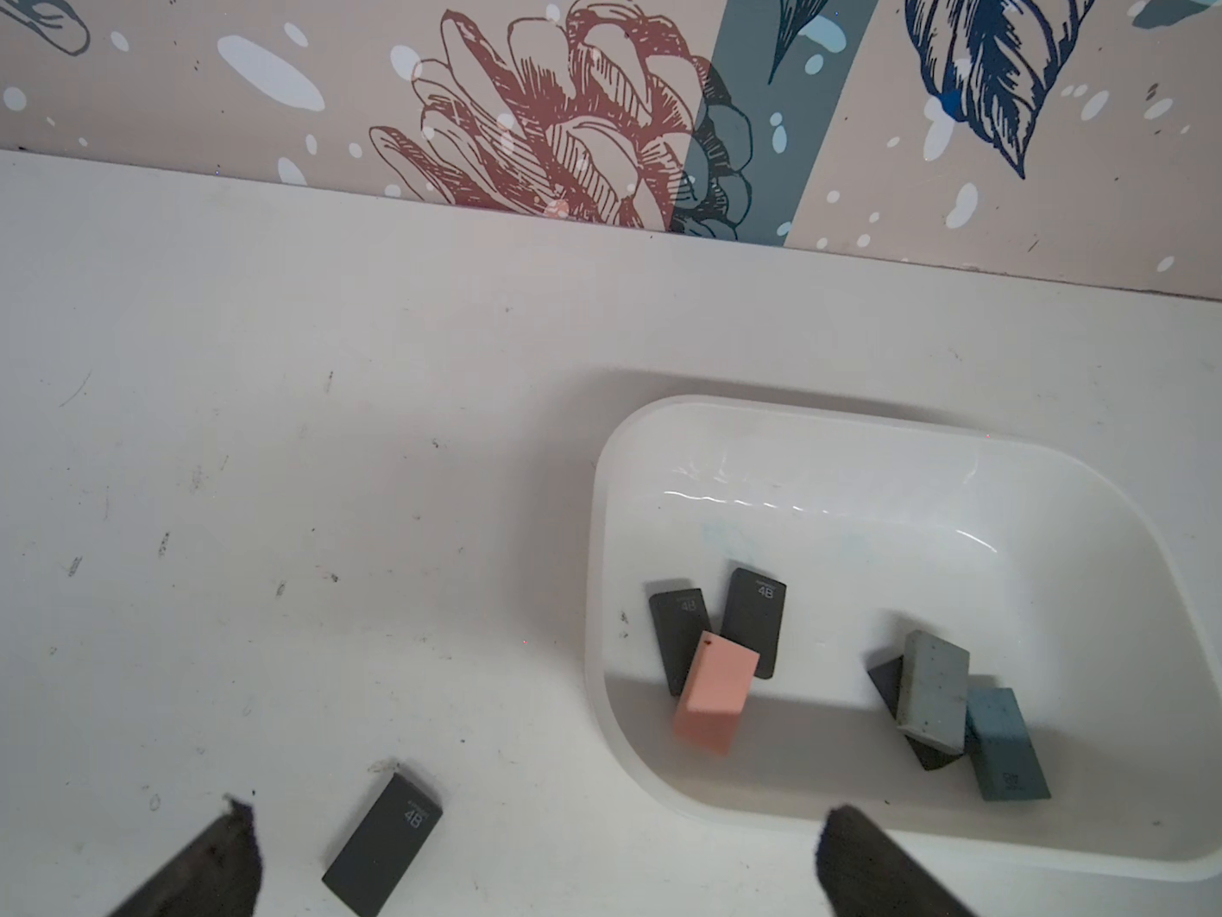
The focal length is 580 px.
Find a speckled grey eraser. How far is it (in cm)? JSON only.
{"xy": [933, 686], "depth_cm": 25.8}
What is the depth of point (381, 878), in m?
0.225
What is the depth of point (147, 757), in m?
0.246
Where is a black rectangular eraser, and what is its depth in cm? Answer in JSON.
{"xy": [384, 846], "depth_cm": 22.9}
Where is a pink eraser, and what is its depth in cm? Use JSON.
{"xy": [718, 699], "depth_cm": 25.1}
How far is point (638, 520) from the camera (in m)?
0.304
